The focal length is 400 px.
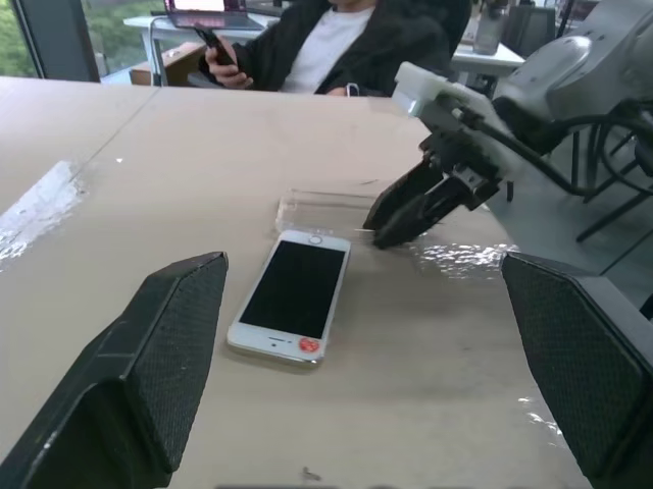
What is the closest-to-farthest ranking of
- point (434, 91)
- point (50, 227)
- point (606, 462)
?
point (606, 462)
point (434, 91)
point (50, 227)

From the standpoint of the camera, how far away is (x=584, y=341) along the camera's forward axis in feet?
0.23

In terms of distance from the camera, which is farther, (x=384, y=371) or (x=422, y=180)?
(x=422, y=180)

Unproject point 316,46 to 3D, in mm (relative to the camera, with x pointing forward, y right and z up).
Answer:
(902, -21, 451)

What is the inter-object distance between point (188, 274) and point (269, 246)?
0.22 meters

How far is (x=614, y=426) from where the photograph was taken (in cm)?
6.2

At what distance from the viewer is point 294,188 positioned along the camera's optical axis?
36.4cm

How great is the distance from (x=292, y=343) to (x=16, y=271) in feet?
0.59

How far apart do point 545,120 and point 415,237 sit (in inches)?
4.80

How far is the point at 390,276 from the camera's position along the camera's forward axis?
0.923ft

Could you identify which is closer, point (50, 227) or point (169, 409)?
point (169, 409)

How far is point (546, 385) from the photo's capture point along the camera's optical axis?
0.08m

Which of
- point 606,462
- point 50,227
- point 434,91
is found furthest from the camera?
point 50,227

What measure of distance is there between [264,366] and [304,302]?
0.165ft

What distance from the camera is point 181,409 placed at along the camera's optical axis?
0.233ft

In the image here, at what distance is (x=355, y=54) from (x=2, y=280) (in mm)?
805

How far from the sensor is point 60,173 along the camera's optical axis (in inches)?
13.89

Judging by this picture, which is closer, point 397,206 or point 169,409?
point 169,409

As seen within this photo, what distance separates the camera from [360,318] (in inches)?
9.71

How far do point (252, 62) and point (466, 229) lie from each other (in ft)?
2.54

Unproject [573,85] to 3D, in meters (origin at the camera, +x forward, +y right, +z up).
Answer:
(0.234, 0.146, 0.095)

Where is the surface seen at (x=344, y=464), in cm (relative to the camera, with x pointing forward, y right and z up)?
(17.1, 0.8, -9.4)

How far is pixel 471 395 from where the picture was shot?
20.6 cm
